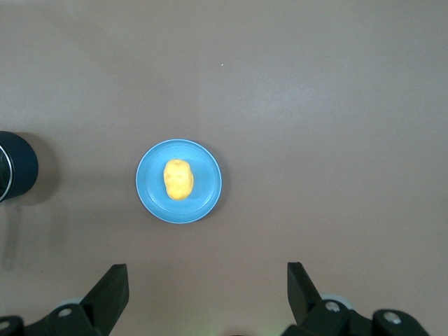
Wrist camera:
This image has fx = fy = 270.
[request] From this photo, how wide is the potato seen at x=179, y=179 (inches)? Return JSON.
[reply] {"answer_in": 2.5}
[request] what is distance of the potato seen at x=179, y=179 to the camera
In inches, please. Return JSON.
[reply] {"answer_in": 22.8}
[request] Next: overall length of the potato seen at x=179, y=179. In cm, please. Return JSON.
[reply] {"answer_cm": 8.9}
